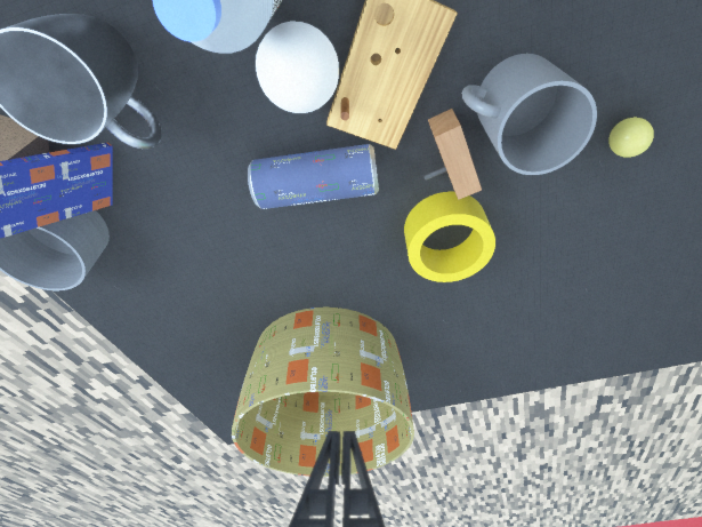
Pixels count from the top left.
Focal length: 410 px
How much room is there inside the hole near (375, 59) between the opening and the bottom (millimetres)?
around 13mm
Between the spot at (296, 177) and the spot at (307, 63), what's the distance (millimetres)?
around 117mm
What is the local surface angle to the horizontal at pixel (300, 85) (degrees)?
around 9 deg
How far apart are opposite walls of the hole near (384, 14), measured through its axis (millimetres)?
around 17mm
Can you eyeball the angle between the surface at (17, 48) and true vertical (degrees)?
around 3 deg
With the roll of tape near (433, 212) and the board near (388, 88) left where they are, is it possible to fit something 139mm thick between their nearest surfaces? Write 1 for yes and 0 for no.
0
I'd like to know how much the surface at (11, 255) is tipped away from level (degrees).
around 90 deg
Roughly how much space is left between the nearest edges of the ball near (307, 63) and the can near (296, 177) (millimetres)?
around 49mm
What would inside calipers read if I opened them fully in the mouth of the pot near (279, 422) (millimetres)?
around 251mm
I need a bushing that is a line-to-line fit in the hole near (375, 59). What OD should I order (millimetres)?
around 10mm
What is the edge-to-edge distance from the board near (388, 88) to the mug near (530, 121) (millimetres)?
around 35mm
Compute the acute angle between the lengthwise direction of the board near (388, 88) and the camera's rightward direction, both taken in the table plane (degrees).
around 71 deg
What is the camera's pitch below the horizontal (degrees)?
around 49 deg
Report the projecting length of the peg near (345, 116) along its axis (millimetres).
around 37mm
